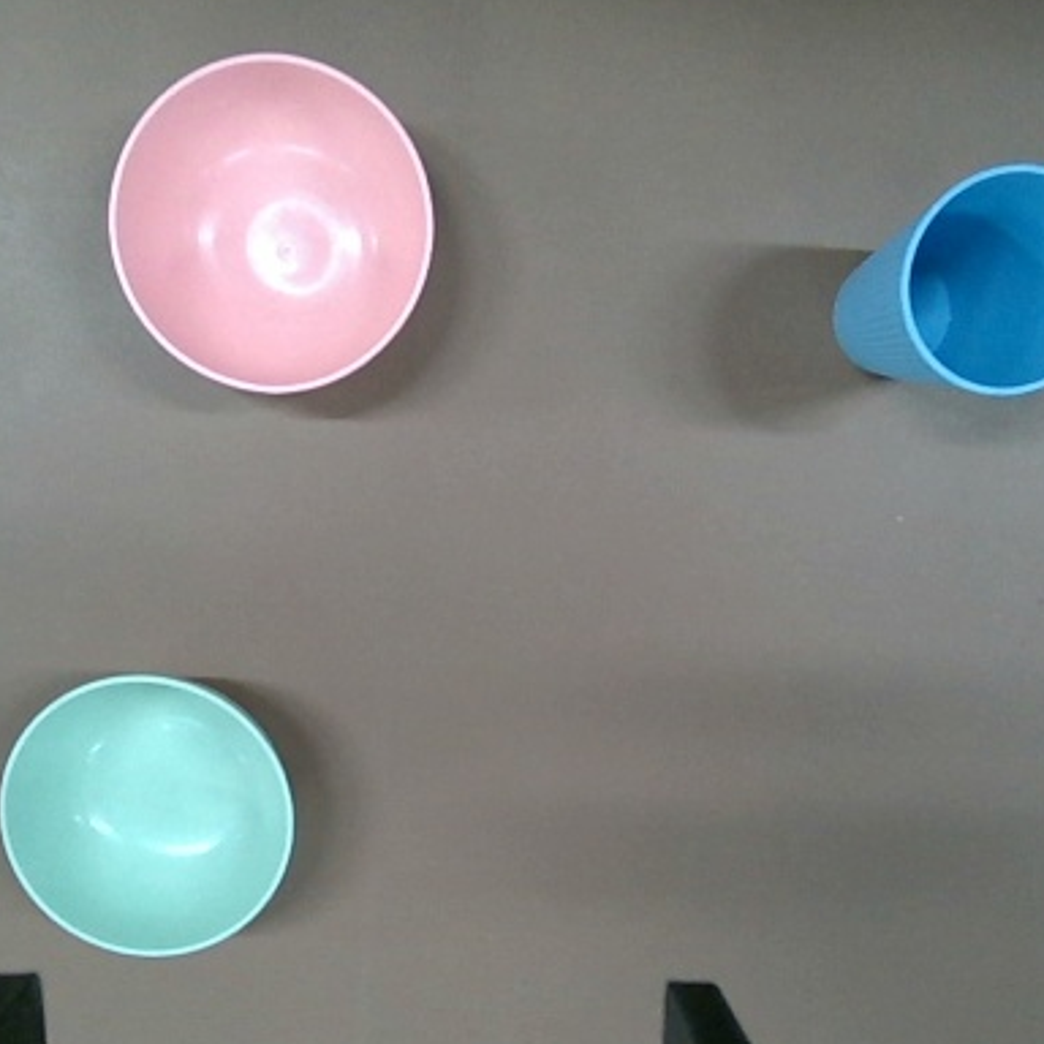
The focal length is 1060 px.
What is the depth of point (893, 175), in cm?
48.1
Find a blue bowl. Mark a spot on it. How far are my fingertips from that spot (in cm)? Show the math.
Where the fingertips would meet: pixel (364, 1004), depth ≈ 16.4 cm
Blue bowl: pixel (145, 806), depth ≈ 52.6 cm
Ahead = object depth - fingertip depth = 52.6 - 16.4 = 36.2 cm
Right of the fingertips ≈ -13.3 cm
Down from the fingertips ≈ 3.3 cm
Straight-line distance = sqrt(ahead^2 + right^2 + down^2) = sqrt(36.2^2 + (-13.3)^2 + 3.3^2) = 38.7 cm
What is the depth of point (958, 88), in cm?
47.5
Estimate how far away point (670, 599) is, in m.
0.51
